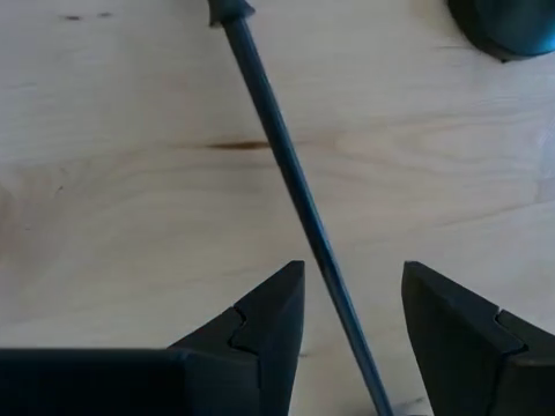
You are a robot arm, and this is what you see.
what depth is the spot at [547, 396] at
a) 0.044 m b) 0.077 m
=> a)
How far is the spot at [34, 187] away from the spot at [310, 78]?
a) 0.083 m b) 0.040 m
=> a)
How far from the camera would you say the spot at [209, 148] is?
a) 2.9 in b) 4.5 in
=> b)
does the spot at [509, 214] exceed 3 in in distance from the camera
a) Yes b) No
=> a)
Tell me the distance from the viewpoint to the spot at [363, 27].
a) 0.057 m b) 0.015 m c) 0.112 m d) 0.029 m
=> c)
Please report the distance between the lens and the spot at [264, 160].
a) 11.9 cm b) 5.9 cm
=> a)
